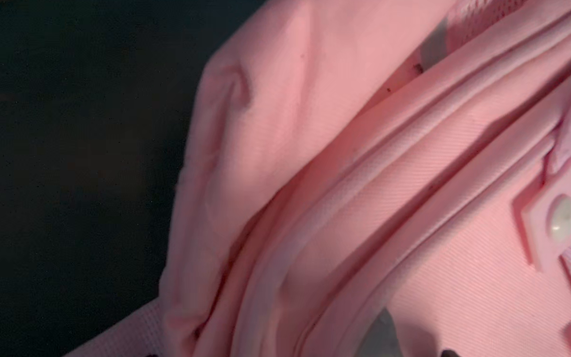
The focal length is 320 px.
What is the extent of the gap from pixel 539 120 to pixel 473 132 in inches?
0.86

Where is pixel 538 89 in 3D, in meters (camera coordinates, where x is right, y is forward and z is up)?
(0.072, 0.087, 0.024)

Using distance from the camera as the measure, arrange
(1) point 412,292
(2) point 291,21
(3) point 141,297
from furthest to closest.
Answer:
(3) point 141,297
(1) point 412,292
(2) point 291,21

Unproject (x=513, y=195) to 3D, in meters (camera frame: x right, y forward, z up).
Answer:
(0.065, 0.089, -0.005)

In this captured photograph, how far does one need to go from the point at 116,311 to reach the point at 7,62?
7.4 centimetres

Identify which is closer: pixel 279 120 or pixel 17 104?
pixel 279 120

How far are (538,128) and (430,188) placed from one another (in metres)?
0.037

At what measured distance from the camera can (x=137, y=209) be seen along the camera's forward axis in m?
0.105

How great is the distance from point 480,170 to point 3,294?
0.427 feet

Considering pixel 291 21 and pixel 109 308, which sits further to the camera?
pixel 109 308

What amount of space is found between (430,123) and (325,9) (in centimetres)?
3.7

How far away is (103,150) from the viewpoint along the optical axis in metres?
0.102

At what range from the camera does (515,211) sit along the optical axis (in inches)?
3.56

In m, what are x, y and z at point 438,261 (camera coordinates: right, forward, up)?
(0.040, 0.083, -0.020)

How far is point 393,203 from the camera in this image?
0.082m

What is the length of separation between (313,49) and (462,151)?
49mm

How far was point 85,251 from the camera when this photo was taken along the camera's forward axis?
0.323 feet

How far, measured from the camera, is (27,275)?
0.092m

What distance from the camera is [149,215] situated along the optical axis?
10.6 centimetres

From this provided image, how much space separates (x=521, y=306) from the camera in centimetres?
9.8

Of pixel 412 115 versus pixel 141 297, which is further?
pixel 141 297

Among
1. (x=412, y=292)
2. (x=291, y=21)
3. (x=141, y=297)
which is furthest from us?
(x=141, y=297)

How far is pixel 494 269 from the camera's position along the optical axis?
3.60 inches
